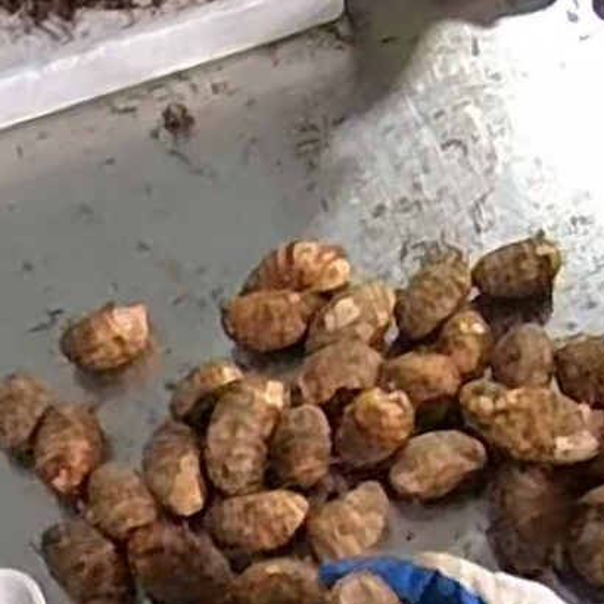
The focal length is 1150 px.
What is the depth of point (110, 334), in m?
0.720
